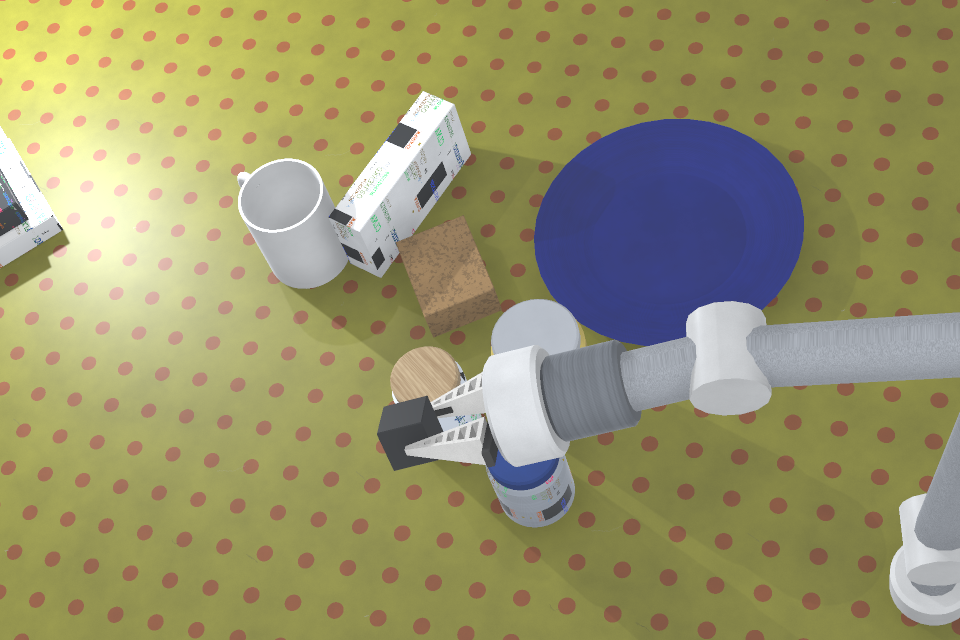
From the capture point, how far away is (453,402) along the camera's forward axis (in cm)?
120.2

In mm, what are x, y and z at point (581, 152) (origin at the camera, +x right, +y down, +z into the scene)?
(104, -172, 1713)

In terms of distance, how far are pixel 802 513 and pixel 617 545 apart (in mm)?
168

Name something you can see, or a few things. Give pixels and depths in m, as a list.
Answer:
- block (407, 430): 1.175 m
- mug (284, 206): 1.731 m

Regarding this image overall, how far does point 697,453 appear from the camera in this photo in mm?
1546

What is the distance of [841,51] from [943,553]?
0.630 metres

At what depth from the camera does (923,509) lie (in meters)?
1.298

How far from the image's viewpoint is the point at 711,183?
1.685m

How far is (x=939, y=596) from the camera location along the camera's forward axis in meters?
1.401

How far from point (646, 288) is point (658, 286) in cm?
1.2

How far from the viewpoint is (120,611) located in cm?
157.8

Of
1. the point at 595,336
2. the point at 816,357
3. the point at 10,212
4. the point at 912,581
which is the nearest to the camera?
the point at 816,357

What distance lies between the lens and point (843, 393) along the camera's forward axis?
1548 mm

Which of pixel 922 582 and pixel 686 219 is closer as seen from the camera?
pixel 922 582

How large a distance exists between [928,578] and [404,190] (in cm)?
64.4

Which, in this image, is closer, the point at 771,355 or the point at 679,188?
the point at 771,355

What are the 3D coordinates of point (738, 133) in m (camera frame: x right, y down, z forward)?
(0.261, -0.189, 1.688)

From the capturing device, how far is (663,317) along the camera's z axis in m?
1.613
